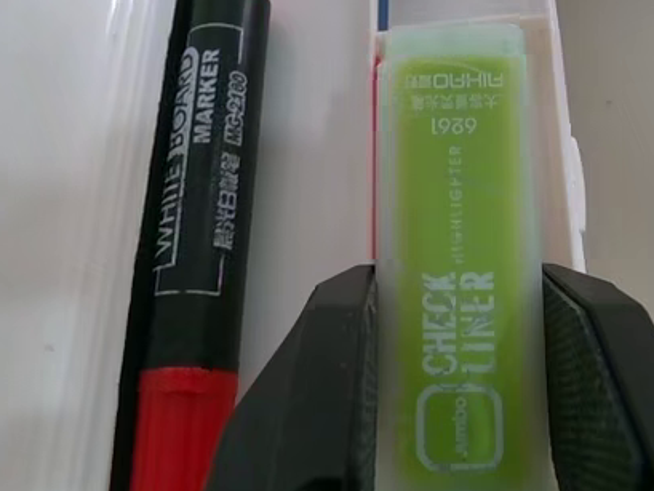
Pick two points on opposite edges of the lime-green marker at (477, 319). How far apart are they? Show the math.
Physical size: about 2.2 cm
Endpoints: (382, 319), (541, 319)
Size in the image = 541 - 382 = 159 px
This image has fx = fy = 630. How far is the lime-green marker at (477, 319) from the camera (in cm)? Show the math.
Depth = focal length * physical size / size in the image = 630 * 2.2 / 159 = 8.7 cm
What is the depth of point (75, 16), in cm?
12.4
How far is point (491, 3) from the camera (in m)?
0.131
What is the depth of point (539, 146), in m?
0.114
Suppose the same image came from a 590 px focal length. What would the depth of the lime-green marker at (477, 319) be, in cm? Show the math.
Depth = focal length * physical size / size in the image = 590 * 2.2 / 159 = 8.2 cm
